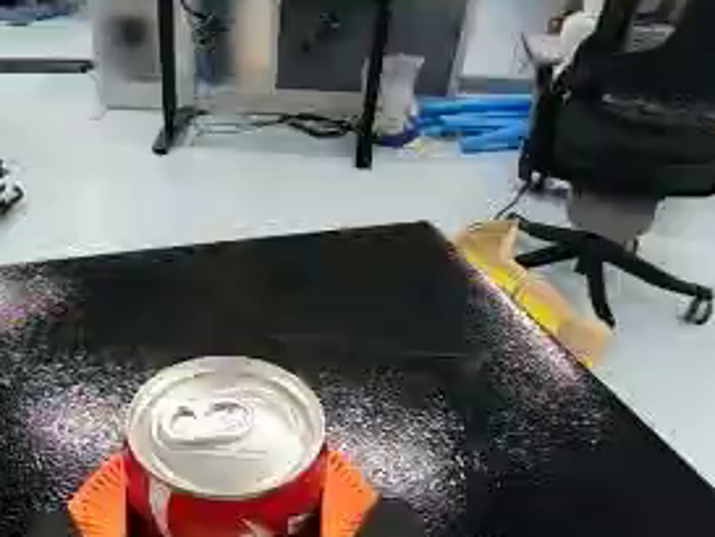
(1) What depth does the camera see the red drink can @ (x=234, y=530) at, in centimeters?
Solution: 14.9 cm
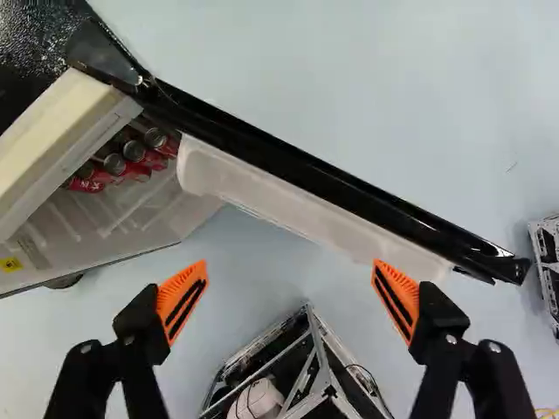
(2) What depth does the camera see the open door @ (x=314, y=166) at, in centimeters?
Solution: 22.2 cm
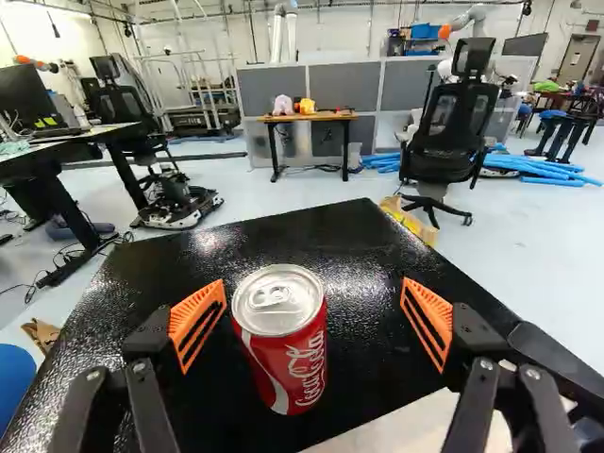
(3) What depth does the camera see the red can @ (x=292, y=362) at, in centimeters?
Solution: 12.5 cm
